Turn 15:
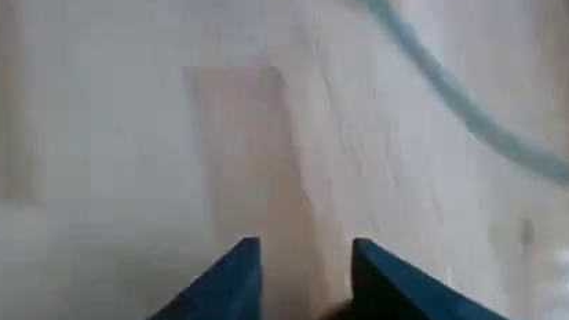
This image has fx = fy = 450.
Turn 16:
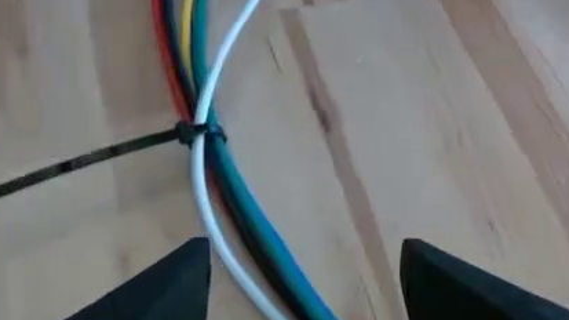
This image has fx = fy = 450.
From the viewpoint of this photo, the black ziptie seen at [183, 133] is 19cm away.
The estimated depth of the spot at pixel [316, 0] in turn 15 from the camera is 15cm.
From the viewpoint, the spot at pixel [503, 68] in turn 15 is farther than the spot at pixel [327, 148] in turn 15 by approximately 3cm.
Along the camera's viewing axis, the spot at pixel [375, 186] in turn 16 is 19cm out.
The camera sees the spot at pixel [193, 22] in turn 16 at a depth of 21cm.
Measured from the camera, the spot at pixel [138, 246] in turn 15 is 11cm away.
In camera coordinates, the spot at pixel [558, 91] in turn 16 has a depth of 22cm.
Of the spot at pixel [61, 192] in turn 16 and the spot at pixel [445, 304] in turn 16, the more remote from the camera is the spot at pixel [61, 192] in turn 16.
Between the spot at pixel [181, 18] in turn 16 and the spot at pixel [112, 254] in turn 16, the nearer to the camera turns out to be the spot at pixel [112, 254] in turn 16.
